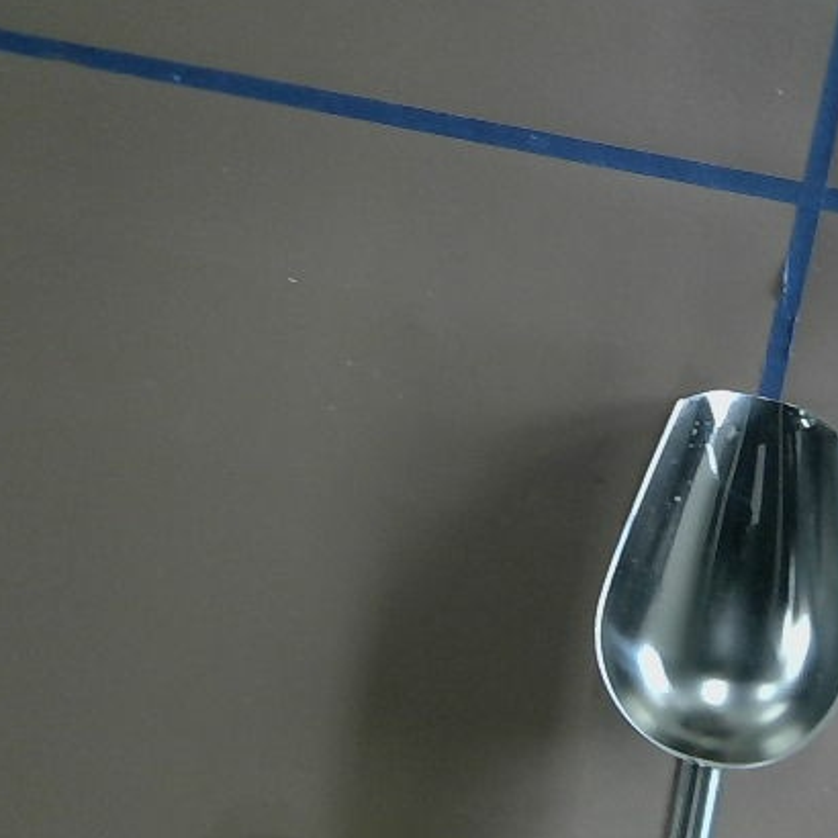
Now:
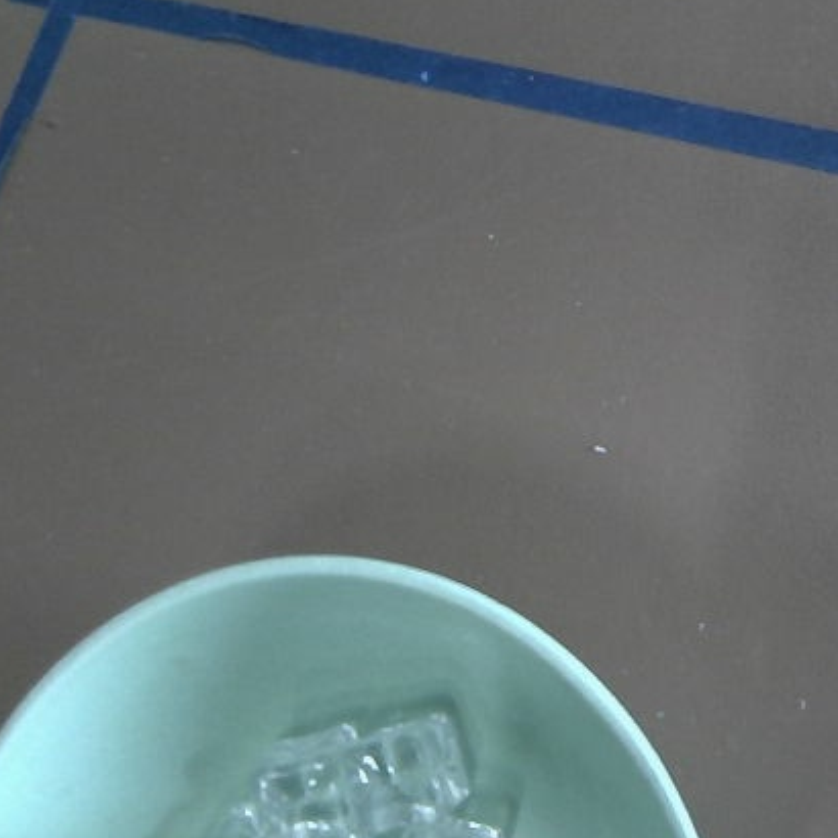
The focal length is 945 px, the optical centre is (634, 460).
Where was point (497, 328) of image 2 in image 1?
[233, 219]
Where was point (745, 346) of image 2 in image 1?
[363, 221]
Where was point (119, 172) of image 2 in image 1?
[1, 140]
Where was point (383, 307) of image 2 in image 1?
[169, 211]
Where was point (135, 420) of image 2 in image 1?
[33, 283]
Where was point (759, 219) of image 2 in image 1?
[366, 154]
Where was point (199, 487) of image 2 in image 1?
[76, 317]
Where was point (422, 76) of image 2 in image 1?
[177, 78]
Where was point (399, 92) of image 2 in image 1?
[165, 88]
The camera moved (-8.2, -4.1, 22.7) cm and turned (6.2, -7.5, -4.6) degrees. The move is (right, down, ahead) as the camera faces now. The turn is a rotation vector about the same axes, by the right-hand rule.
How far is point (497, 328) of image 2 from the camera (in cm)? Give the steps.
In image 1: (233, 219)
Lens distortion: small
With the camera's turn undone = (233, 219) rotated by (-6.2, 7.5, 4.6) degrees = (394, 309)
Shift in x = 394 - 497 = -103 px
Pixels from centre = 394 - 634 = -240 px
Depth = (focal length * move right - pixels from centre * move ahead) / shift = (945 * (-8.2) - (-240) * 22.7) / (-103) = (-7749 - (-5448)) / (-103) = -2301 / (-103) = 22.3 cm
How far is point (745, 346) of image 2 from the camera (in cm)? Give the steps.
In image 1: (363, 221)
Lens distortion: small
With the camera's turn undone = (363, 221) rotated by (-6.2, 7.5, 4.6) degrees = (512, 317)
Shift in x = 512 - 745 = -233 px
Pixels from centre = 512 - 634 = -122 px
Depth = (focal length * move right - pixels from centre * move ahead) / shift = (945 * (-8.2) - (-122) * 22.7) / (-233) = (-7749 - (-2769.4)) / (-233) = -4979.6 / (-233) = 21.4 cm
